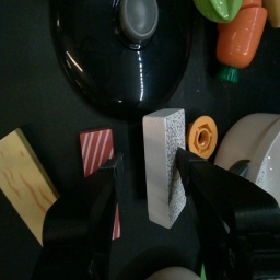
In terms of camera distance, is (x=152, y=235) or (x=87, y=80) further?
(x=152, y=235)

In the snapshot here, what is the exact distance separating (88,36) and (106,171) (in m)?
0.07

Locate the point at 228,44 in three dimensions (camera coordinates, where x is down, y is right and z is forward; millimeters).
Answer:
(-60, 73, 141)

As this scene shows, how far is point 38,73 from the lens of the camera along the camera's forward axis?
0.401 feet

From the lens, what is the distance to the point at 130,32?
0.10 metres

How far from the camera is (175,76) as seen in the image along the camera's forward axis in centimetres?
14.1

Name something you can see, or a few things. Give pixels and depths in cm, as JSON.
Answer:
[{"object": "grey block", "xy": [165, 164], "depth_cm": 12.9}]

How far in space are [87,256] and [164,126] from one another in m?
0.08

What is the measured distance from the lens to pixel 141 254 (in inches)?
6.56

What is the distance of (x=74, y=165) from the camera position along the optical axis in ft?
0.45

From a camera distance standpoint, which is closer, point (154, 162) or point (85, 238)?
point (85, 238)

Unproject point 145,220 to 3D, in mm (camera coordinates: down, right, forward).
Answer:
(57, 5, 164)

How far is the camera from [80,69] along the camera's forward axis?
11.8 centimetres

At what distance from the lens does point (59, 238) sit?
7.1cm

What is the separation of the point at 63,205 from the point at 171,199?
83 mm

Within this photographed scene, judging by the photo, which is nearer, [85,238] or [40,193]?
[85,238]

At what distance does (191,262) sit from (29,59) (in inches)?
8.28

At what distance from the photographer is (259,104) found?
19.6 cm
